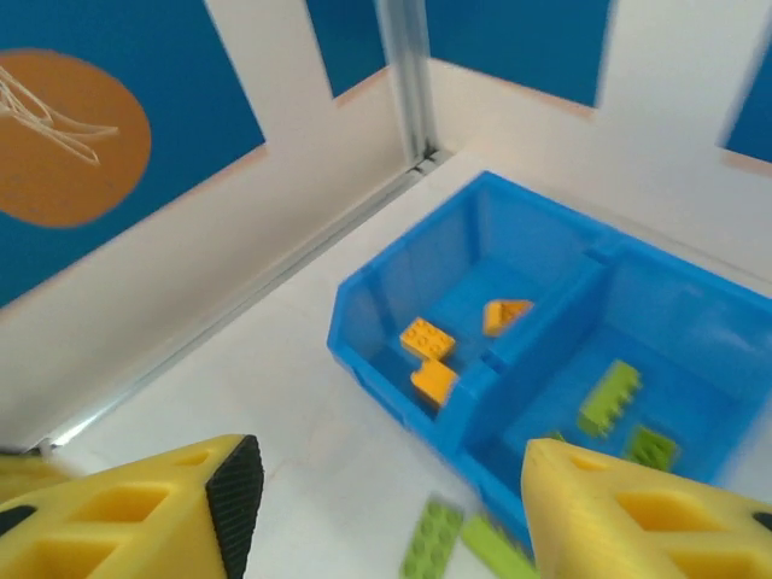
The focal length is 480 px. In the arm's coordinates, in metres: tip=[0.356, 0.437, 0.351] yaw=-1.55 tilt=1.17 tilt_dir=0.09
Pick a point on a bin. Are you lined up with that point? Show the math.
Bin: at (386, 308)
Spot straight below the gripper: below the picture
Gap right in the picture ≈ -0.051 m
Gap up in the picture ≈ 0.261 m
Picture right, in the arm's axes = (cos(yaw), sin(yaw)) = (cos(-1.55), sin(-1.55)) = (0.021, -1.000)
Picture up, in the arm's axes = (-sin(yaw), cos(yaw)) = (1.000, 0.021)
Move = gap right * picture right + gap up * picture up = -0.051 * (0.021, -1.000) + 0.261 * (1.000, 0.021) = (0.260, 0.056) m
Target = tip + move = (0.356, 0.437) + (0.260, 0.056) = (0.616, 0.493) m
Distance to move = sqrt(0.260^2 + 0.056^2) = 0.266 m
Lined up (within 0.02 m)? 0.266 >= 0.02, so no
